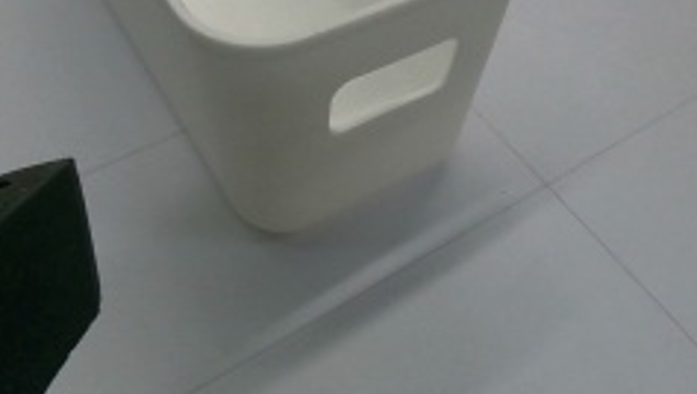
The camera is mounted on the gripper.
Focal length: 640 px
Between the point at (301,113) and the point at (463,236), the greater distance from the camera belongs to the point at (463,236).
In camera coordinates, the point at (519,195) has a depth of 23.3cm.
From where the picture was taken, the point at (530,292) is about 21.0cm away.
The point at (516,266) has a depth from the camera of 21.6cm.
Relative to the camera, the point at (413,107) sits at a depth of 19.0cm.
